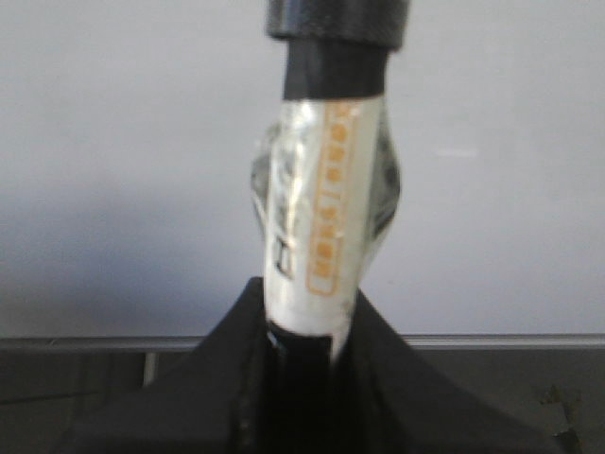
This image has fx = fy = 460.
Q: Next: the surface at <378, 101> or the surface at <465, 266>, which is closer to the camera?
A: Pretty sure it's the surface at <378, 101>.
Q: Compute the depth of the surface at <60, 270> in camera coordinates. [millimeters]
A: The surface at <60, 270> sits about 291 millimetres away.
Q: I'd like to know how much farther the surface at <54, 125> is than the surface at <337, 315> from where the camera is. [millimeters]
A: 136 millimetres more distance.
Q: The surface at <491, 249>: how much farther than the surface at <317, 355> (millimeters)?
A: by 189 millimetres
